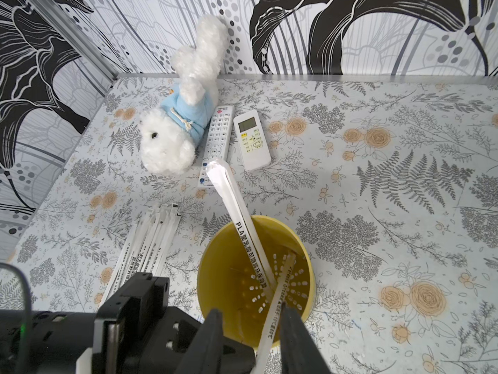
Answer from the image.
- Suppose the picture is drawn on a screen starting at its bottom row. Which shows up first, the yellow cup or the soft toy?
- the yellow cup
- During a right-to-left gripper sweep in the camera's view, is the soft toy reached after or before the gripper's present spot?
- after
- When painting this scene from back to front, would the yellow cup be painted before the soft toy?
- no
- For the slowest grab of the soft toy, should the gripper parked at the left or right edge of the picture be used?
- right
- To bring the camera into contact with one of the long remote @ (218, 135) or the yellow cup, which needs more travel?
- the long remote
